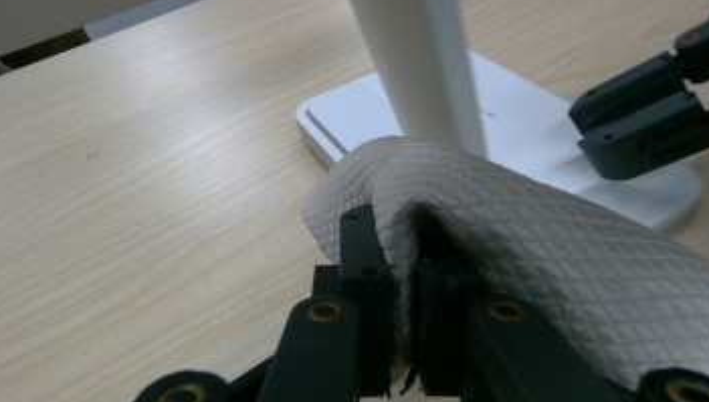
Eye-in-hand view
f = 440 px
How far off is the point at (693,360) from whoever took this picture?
Approx. 7.1 cm.
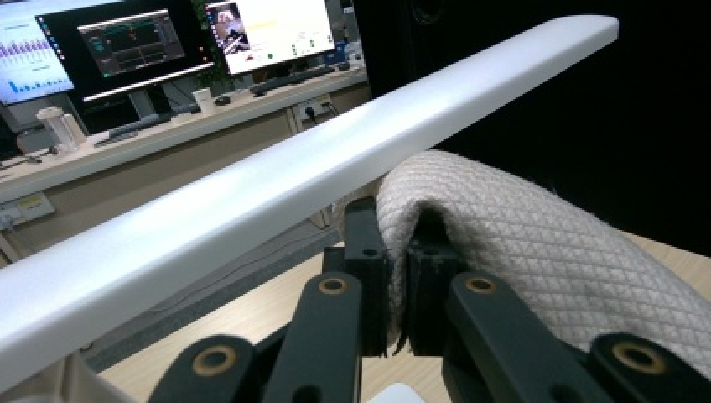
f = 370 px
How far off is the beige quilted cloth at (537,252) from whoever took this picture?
Approx. 8.3 cm.
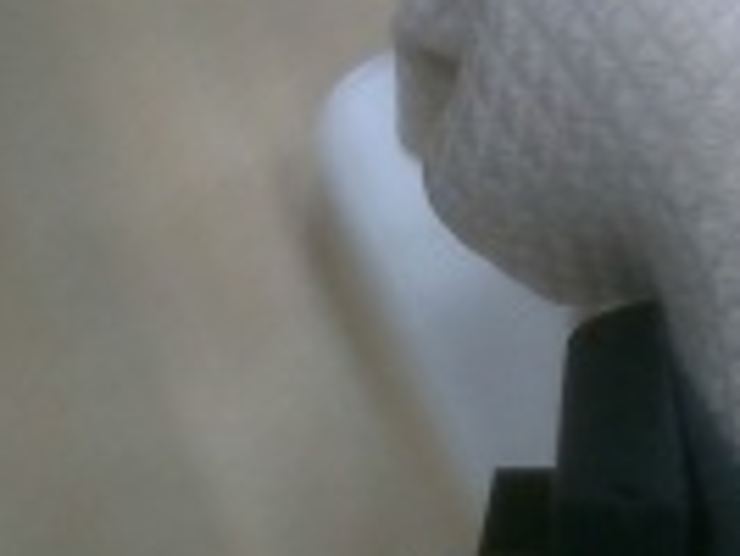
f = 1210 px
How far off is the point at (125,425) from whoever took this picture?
Approx. 16.8 cm.
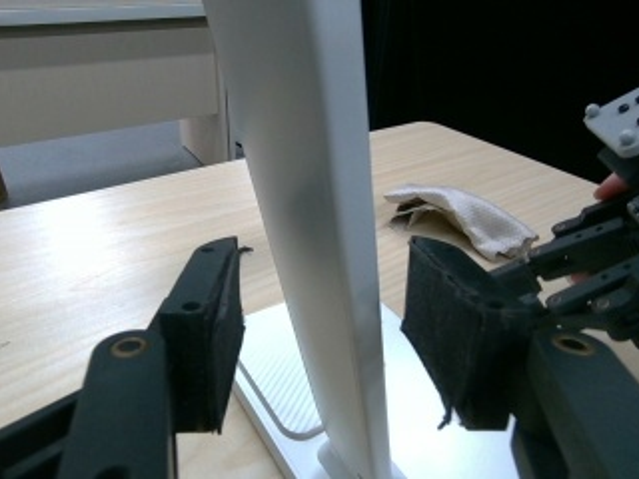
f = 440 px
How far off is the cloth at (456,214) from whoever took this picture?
Approx. 39.1 cm.
